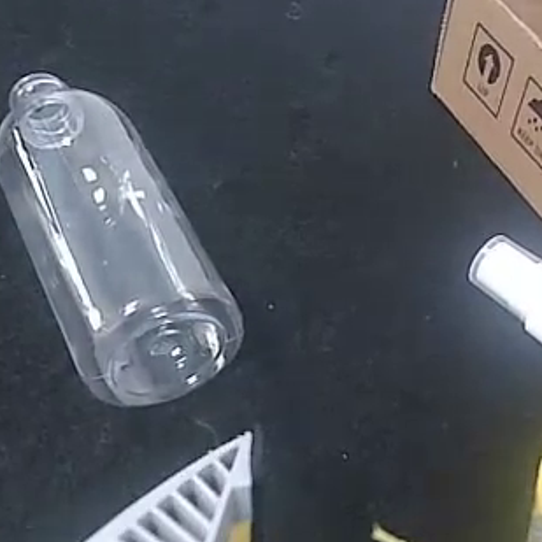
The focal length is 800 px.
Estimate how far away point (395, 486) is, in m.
0.209
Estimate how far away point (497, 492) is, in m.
0.211
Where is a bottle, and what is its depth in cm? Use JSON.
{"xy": [149, 318], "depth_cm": 19.4}
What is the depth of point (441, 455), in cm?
21.6
